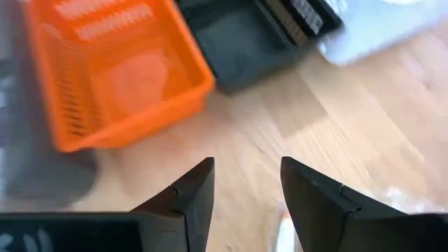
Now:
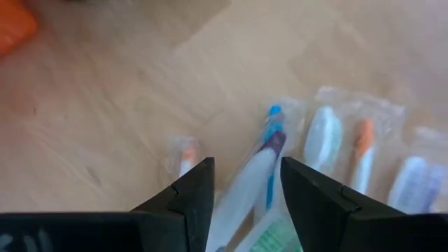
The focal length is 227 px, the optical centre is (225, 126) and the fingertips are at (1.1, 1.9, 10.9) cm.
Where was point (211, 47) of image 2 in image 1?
[310, 141]
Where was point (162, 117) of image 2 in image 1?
[272, 182]
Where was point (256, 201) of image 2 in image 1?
out of view
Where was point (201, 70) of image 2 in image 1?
[302, 155]
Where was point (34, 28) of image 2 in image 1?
[198, 108]
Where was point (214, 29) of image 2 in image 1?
[313, 129]
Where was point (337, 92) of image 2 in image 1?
[402, 193]
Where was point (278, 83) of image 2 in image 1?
[357, 177]
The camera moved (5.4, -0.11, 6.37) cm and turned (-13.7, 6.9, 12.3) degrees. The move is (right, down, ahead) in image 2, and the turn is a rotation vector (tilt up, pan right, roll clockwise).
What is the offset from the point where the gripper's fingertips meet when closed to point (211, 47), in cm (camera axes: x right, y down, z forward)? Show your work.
Match in image 1: (310, 141)
Lens distortion: small
With the camera's turn undone = (310, 141) rotated by (13.7, -6.9, -12.3) degrees = (277, 72)
Disparity in x = 277 - 211 = 66 px
Pixels from centre = 277 - 225 = 52 px
Depth = (focal length × move right - pixels from centre × move ahead) / disparity = (227 × 5.4 - 52 × 6.37) / 66 = (1225.8 - 331.24) / 66 = 894.56 / 66 = 13.6 cm
Right of the camera = (x - centre x) × depth / focal length = (211 - 225) × 13.6 / 227 = -0.8 cm
Down from the camera = (y - centre y) × depth / focal length = (47 - 126) × 13.6 / 227 = -4.7 cm
From the fingertips = (right, down, depth) - fingertips = (-0.8, -4.7, 13.6) - (1.1, 1.9, 10.9) = (-1.9, -6.6, 2.7) cm
Between the fingers? no
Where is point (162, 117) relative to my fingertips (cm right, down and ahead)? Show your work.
Match in image 1: (272, 182)
Lens distortion: small
With the camera's turn undone = (272, 182) rotated by (13.7, -6.9, -12.3) degrees = (248, 119)
Disparity in x = 248 - 162 = 86 px
Pixels from centre = 248 - 225 = 23 px
Depth = (focal length × move right - pixels from centre × move ahead) / disparity = (227 × 5.4 - 23 × 6.37) / 86 = (1225.8 - 146.51) / 86 = 1079.29 / 86 = 12.5 cm
Right of the camera = (x - centre x) × depth / focal length = (162 - 225) × 12.5 / 227 = -3.5 cm
Down from the camera = (y - centre y) × depth / focal length = (117 - 126) × 12.5 / 227 = -0.5 cm
From the fingertips = (right, down, depth) - fingertips = (-3.5, -0.5, 12.5) - (1.1, 1.9, 10.9) = (-4.6, -2.4, 1.6) cm
Between the fingers? no
